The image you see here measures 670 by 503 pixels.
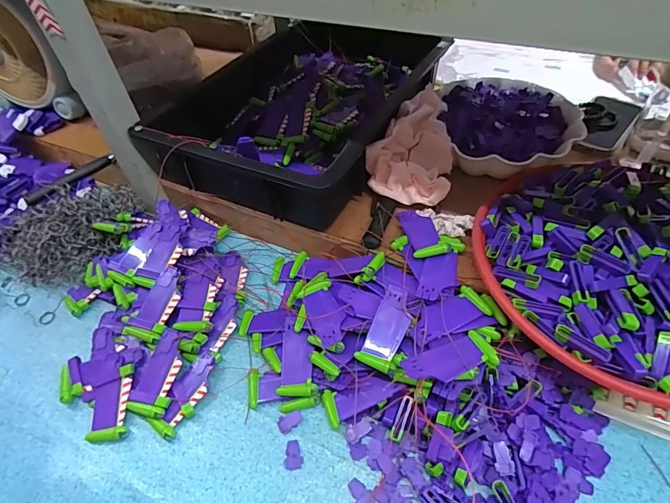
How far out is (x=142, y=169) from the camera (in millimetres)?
579

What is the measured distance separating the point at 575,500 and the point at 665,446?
0.109 m

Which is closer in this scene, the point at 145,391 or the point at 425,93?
the point at 145,391

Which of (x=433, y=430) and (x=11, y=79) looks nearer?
(x=433, y=430)

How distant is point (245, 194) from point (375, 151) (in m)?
0.183

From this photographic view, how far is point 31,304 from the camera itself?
538mm

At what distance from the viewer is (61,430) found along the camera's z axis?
0.427m

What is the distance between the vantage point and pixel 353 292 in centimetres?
44.7

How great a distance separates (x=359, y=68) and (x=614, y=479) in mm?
654

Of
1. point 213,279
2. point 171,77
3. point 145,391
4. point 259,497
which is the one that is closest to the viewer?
point 259,497

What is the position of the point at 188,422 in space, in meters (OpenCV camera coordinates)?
(-0.156, 0.183, 0.420)

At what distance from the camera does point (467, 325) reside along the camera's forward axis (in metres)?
0.405

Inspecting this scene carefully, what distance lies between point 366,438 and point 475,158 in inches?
14.17

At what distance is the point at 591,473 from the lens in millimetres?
359

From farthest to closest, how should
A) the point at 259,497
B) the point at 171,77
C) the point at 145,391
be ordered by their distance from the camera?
the point at 171,77 → the point at 145,391 → the point at 259,497

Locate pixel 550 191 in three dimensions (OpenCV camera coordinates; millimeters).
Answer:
(263, -74, 481)

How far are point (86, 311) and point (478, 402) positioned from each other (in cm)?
49.3

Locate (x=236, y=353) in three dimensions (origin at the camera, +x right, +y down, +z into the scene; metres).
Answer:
(-0.116, 0.121, 0.466)

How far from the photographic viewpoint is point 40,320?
20.33 inches

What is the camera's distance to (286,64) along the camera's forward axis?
0.730 m

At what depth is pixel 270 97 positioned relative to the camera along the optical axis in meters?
0.668

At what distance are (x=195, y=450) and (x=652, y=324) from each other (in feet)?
1.488

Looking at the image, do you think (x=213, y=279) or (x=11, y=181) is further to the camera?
(x=11, y=181)
